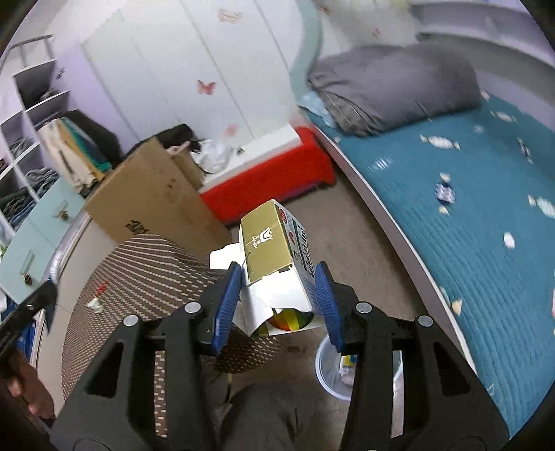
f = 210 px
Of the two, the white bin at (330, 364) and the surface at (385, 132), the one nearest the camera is the white bin at (330, 364).
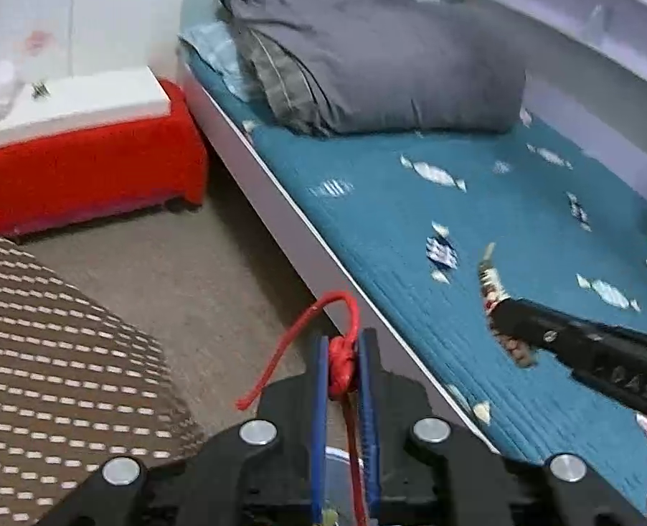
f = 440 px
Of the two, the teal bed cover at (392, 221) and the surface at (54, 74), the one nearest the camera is the teal bed cover at (392, 221).
